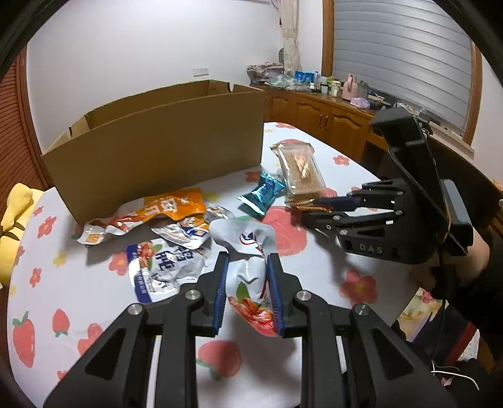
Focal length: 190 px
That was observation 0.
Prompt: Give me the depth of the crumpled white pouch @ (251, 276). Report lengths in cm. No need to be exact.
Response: 11 centimeters.

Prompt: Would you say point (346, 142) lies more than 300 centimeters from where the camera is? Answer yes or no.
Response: No

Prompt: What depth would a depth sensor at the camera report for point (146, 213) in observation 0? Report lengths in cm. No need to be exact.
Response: About 20 centimeters.

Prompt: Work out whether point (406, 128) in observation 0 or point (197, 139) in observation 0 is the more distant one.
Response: Probably point (197, 139) in observation 0.

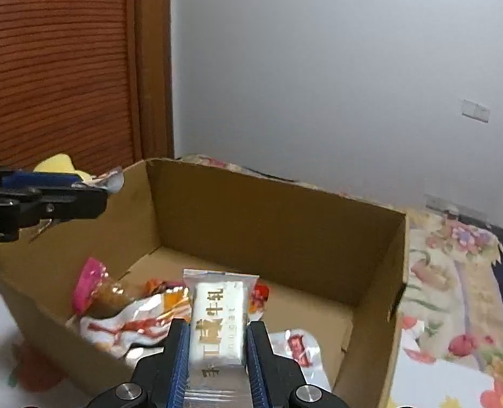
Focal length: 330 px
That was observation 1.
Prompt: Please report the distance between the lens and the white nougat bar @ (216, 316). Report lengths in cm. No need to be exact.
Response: 11 centimeters, roughly.

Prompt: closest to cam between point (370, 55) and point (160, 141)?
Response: Point (370, 55), by the look of it.

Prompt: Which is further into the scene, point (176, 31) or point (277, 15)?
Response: Point (176, 31) is the more distant one.

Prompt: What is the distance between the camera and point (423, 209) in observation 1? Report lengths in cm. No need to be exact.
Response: Estimated at 189 centimeters.

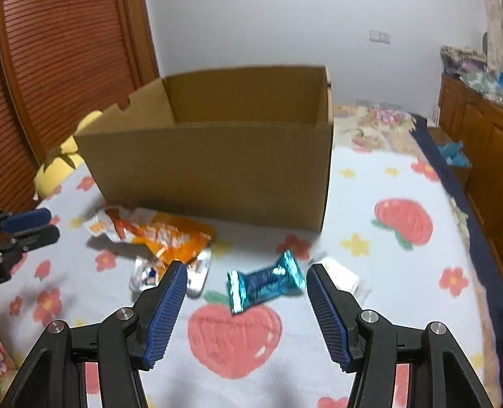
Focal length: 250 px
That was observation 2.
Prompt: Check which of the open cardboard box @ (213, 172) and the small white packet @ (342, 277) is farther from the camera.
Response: It would be the open cardboard box.

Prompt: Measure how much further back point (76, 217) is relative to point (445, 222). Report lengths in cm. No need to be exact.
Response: That's about 8 centimeters.

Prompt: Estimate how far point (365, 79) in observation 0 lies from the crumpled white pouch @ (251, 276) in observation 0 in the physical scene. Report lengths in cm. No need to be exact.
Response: Somewhere around 191 centimeters.

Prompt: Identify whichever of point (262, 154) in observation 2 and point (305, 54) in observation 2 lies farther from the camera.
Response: It would be point (305, 54) in observation 2.

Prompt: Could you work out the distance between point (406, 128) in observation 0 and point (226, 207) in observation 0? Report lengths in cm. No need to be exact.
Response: My estimate is 21 centimeters.

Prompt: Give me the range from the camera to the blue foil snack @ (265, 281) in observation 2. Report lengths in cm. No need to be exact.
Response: The depth is 21 centimeters.

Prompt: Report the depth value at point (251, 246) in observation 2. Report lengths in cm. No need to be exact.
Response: It's about 25 centimeters away.

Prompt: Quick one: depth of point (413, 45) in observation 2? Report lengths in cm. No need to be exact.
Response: It's 135 centimeters away.

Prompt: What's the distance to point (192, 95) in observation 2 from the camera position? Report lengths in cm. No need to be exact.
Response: I'd say 42 centimeters.

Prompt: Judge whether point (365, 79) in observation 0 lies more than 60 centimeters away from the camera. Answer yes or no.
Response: Yes

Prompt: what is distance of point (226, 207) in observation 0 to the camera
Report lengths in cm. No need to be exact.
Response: 24 centimeters.

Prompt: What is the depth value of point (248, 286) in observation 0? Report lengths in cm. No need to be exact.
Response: Its depth is about 11 centimeters.

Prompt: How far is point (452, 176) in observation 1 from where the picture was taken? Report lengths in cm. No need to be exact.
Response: Somewhere near 173 centimeters.

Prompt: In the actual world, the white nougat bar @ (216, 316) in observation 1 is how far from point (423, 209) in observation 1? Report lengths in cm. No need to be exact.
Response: That's roughly 208 centimeters.

